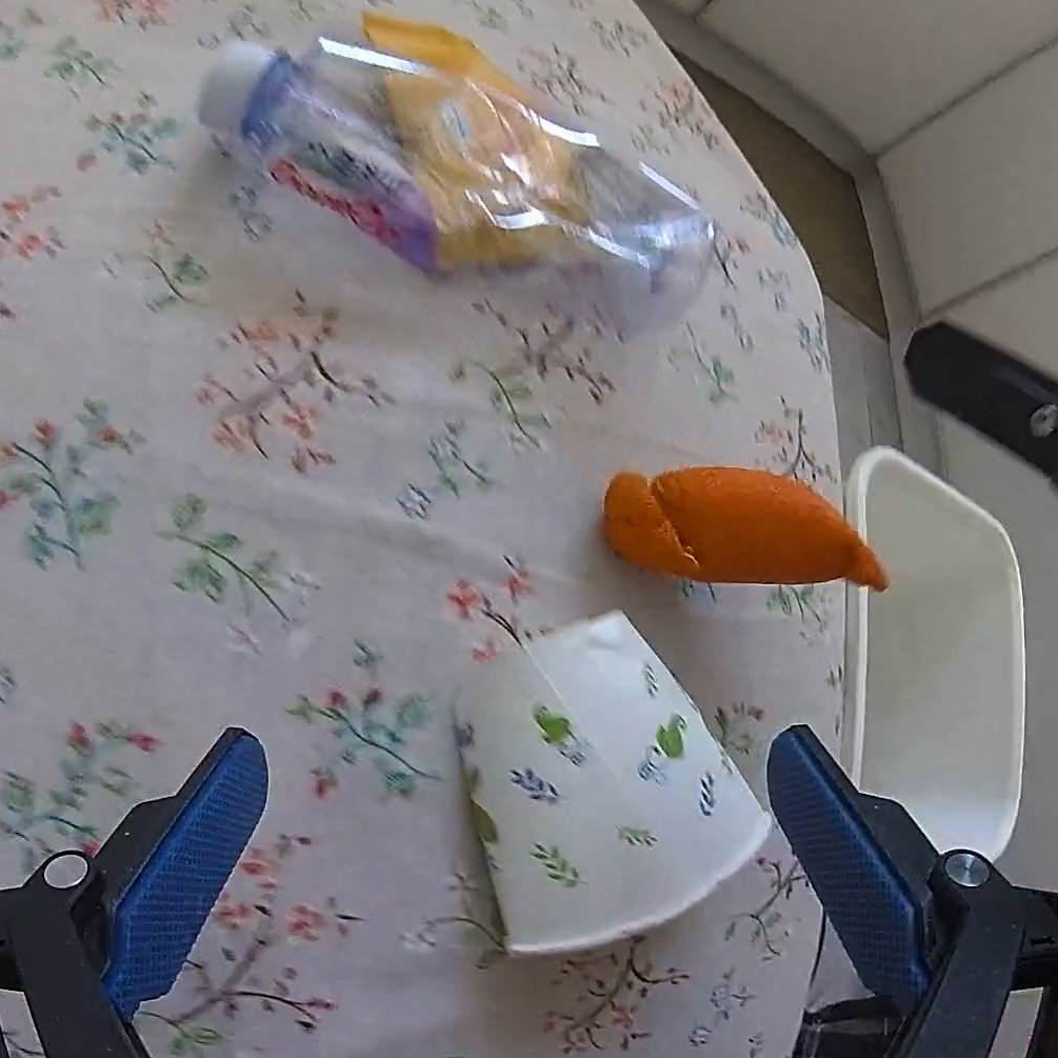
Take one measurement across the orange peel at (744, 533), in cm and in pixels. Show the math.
True size ≈ 3.6 cm
Endpoints: (742, 585), (747, 468)
Size in the image = √((747 − 742)² + (585 − 468)²) = 117 px
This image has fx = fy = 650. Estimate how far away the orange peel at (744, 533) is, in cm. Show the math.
Distance from the camera = focal length × true size / size in the image = 650 × 3.6 / 117 = 20.0 cm
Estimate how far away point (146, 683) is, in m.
0.143
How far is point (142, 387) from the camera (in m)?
0.155
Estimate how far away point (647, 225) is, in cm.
20.8
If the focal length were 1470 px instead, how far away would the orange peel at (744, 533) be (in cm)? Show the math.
Distance from the camera = focal length × true size / size in the image = 1470 × 3.6 / 117 = 45.2 cm
